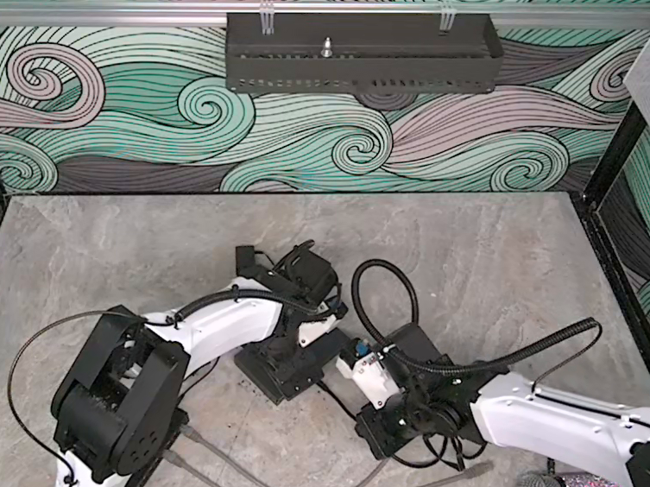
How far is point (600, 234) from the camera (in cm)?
126.2
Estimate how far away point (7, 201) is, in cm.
125.7
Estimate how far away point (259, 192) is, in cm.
127.1
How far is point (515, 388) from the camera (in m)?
0.617
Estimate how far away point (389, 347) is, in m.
0.719
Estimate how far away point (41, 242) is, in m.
1.177
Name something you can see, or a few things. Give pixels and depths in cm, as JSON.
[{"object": "upper grey ethernet cable", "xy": [247, 471], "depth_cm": 88.6}]
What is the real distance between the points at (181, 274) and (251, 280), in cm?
42.6
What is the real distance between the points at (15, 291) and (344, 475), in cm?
63.7
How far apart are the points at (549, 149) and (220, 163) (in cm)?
64.6
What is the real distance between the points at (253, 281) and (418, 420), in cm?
25.7
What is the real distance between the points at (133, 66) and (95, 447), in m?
0.718
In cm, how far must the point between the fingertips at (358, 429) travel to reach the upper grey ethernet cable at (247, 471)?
16.9
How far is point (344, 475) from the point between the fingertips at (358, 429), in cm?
6.6
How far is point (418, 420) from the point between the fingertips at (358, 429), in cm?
17.4
